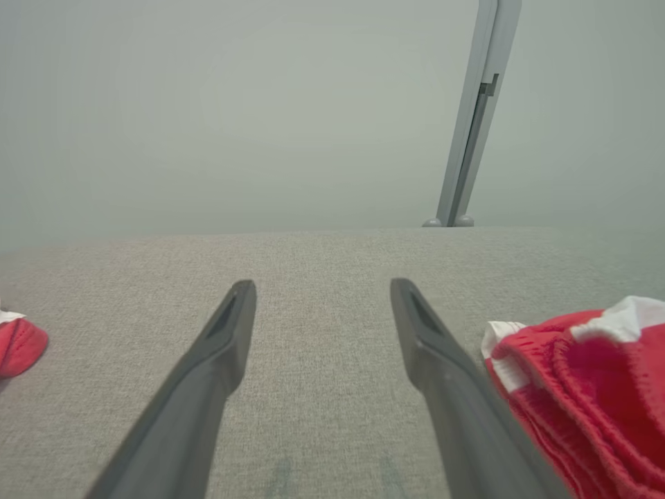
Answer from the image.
Operator: Next: depth of the surface at (340,295) minus depth of the surface at (52,412). No need to be exact. Reply in plain English.
Robot: Around 9 cm, I think.
Operator: Depth estimate for the surface at (467,271), please. No need to be exact. Reply in plain English.
Robot: Somewhere near 30 cm.
Operator: The surface at (531,328) is how far from the camera? No need to be exact. Reply in plain English.
Robot: The camera is 19 cm from the surface at (531,328).
Operator: Give me the depth of the surface at (463,56). No need to be exact. Reply in plain English.
Robot: Estimated at 55 cm.
Operator: Tell me the distance between the camera and the surface at (113,310). No need to be exact. Reply in plain English.
Robot: It's 25 cm away.
